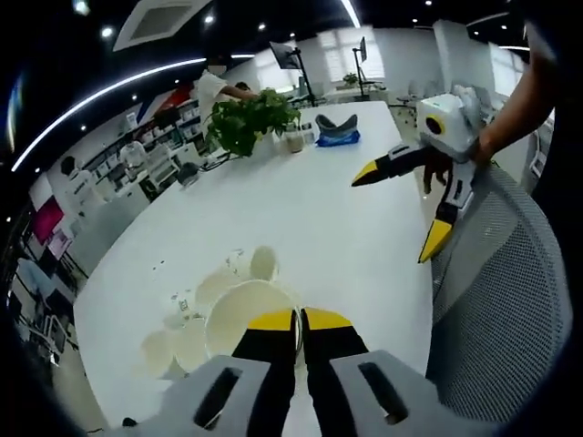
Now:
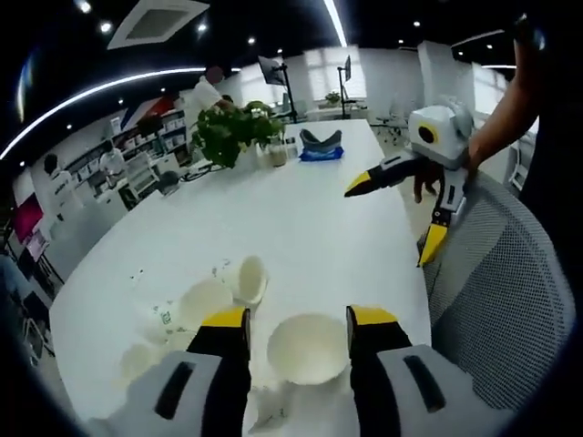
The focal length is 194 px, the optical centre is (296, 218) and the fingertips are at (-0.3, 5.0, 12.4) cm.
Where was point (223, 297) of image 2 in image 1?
[236, 286]
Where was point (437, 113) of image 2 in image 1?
[446, 103]
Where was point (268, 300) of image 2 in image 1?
[278, 288]
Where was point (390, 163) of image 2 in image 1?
[398, 153]
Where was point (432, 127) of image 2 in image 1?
[439, 119]
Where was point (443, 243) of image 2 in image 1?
[447, 239]
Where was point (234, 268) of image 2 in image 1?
[247, 257]
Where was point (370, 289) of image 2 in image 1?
[376, 280]
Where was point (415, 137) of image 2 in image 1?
[423, 127]
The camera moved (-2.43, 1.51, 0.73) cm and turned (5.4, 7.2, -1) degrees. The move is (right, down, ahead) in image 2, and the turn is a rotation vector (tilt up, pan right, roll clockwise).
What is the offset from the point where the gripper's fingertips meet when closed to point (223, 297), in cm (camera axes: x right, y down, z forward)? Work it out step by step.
In image 1: (236, 286)
Lens distortion: too large to triangulate
Depth ≈ 20.0 cm
Right of the camera ≈ -8.4 cm
Down from the camera ≈ 9.2 cm
From the fingertips = (right, down, depth) − fingertips = (-8.4, 9.2, 20.0) − (-0.3, 5.0, 12.4) = (-8.1, 4.2, 7.6) cm
Between the fingers? no
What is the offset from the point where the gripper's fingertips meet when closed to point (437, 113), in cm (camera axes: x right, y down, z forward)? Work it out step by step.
In image 1: (446, 103)
Lens distortion: too large to triangulate
Depth ≈ 15.4 cm
Right of the camera ≈ 16.4 cm
Down from the camera ≈ -12.2 cm
From the fingertips = (right, down, depth) − fingertips = (16.4, -12.2, 15.4) − (-0.3, 5.0, 12.4) = (16.7, -17.2, 3.0) cm
Between the fingers? no
